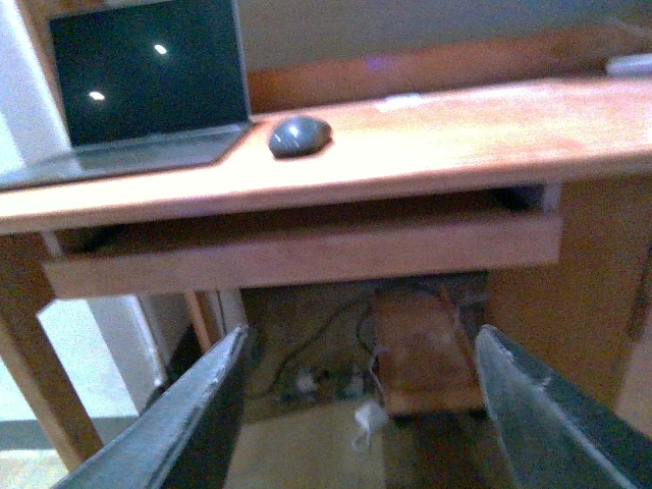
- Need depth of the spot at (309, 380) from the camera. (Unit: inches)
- Somewhere near 48.6 in.
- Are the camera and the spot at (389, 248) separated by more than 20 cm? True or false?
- true
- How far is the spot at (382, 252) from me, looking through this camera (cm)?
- That's 40.3 cm.
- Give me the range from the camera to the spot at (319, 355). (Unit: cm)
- I'd say 132.0 cm.
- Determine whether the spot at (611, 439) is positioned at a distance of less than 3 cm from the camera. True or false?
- false
